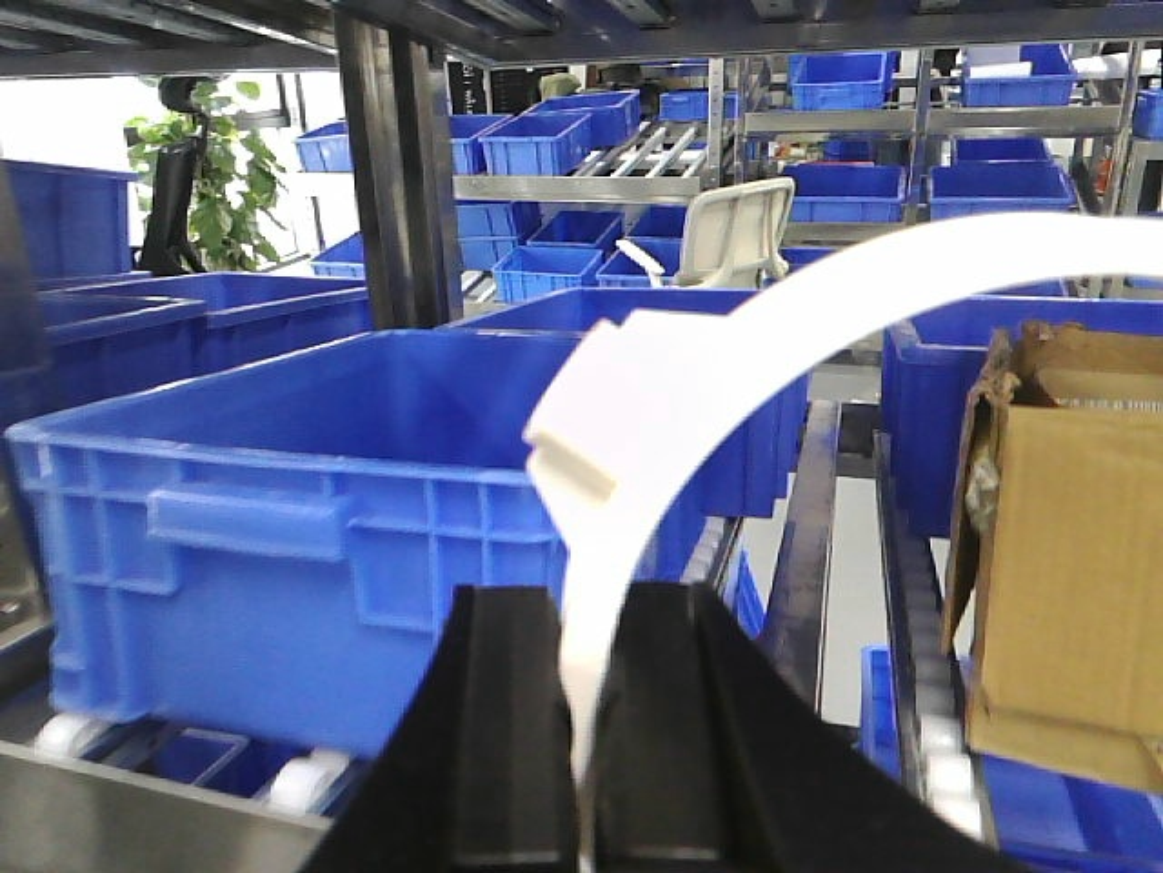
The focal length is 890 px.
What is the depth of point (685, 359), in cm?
10.5
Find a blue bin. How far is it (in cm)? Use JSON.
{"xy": [75, 210], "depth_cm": 120.8}
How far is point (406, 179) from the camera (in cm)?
100.1
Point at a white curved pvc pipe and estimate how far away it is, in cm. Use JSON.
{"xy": [651, 390], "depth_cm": 10.8}
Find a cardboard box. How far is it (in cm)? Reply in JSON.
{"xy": [1060, 481], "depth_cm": 42.0}
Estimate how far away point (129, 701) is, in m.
0.462
